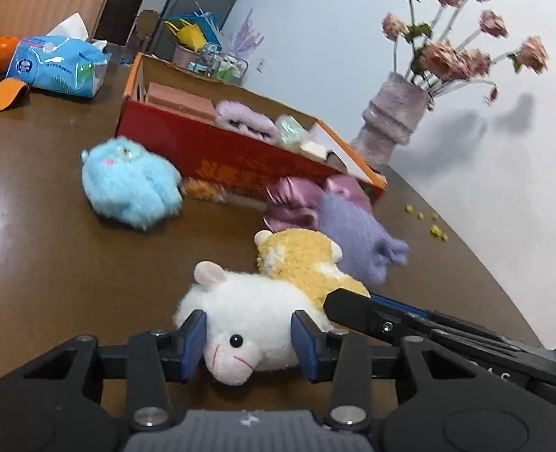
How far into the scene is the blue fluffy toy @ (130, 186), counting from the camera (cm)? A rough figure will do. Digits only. 23
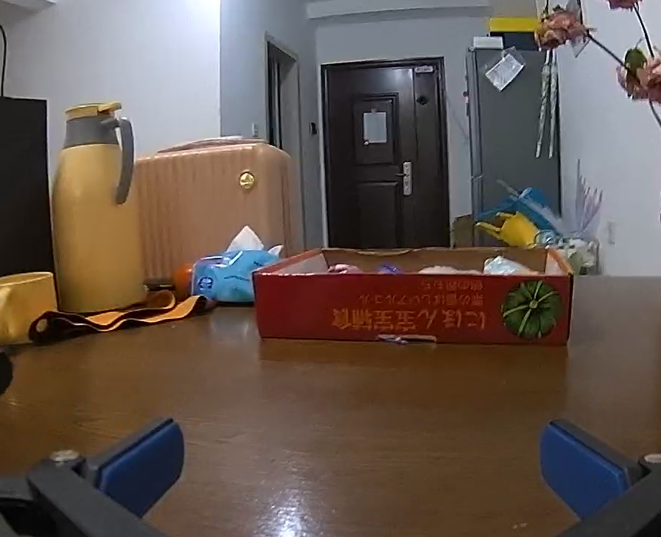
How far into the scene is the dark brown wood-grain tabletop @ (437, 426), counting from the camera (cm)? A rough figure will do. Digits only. 34
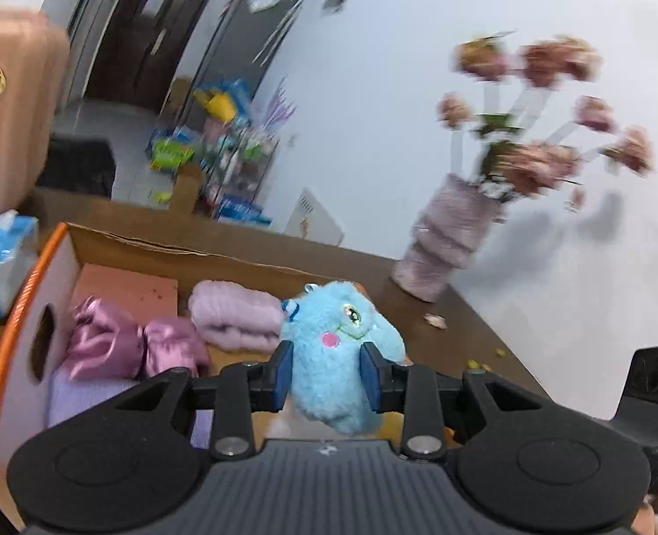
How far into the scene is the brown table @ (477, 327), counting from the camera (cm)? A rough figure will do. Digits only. 65
